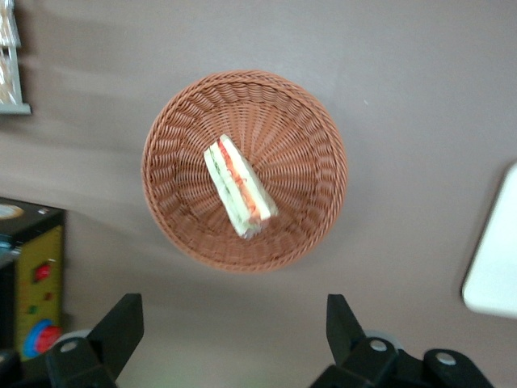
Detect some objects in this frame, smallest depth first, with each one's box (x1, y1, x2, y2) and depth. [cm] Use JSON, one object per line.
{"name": "wrapped sandwich", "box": [204, 135, 278, 238], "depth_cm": 39.2}
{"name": "black and yellow box", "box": [0, 197, 65, 360], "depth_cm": 44.3}
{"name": "brown wicker basket", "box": [142, 70, 347, 272], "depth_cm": 47.3}
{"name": "white plastic tray", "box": [463, 163, 517, 318], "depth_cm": 54.0}

